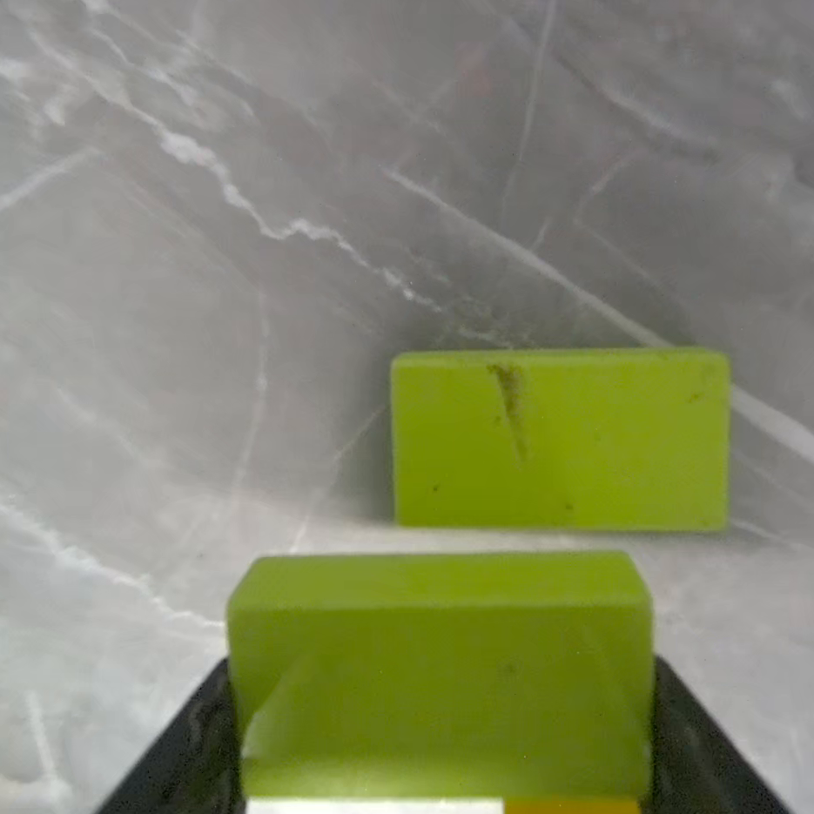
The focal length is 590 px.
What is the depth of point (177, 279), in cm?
12.6
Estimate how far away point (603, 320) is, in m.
0.120
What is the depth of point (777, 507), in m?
0.120
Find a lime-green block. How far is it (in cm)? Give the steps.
Position in the image: (425, 676)
Edges: (231, 675), (652, 675)
Apparent size = 652 - 231 = 421 px
Actual size ~ 5.8 cm
Distance = focal length * actual size / apparent size = 590 * 5.8 / 421 = 8.1 cm
